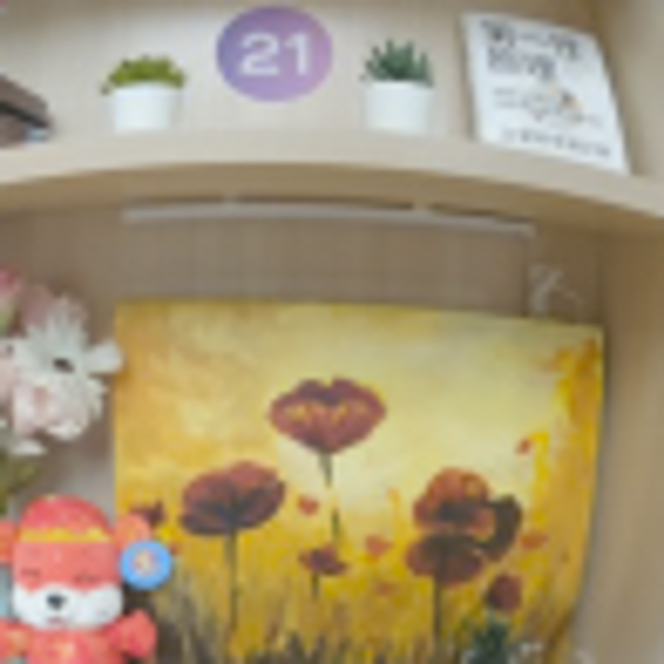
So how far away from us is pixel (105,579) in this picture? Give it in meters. ~0.48 meters
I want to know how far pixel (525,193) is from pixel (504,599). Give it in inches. ~16 inches
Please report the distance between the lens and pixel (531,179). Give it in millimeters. ~345 millimeters
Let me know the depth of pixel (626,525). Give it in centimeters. ~52 centimeters
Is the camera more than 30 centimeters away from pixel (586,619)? yes
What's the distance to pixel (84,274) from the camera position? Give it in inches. ~22 inches
